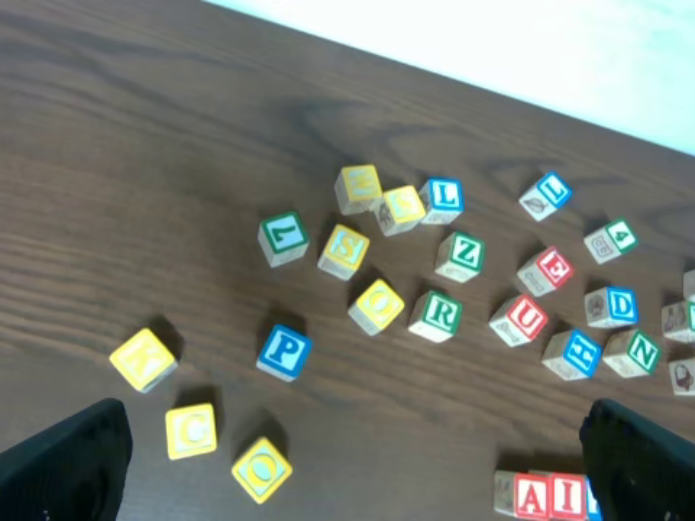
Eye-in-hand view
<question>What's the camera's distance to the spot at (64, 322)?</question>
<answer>roughly 0.337m</answer>
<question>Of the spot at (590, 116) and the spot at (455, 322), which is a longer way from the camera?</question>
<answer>the spot at (590, 116)</answer>
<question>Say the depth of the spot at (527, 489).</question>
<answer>roughly 0.346m</answer>
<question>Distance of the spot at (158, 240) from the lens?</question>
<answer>roughly 0.372m</answer>
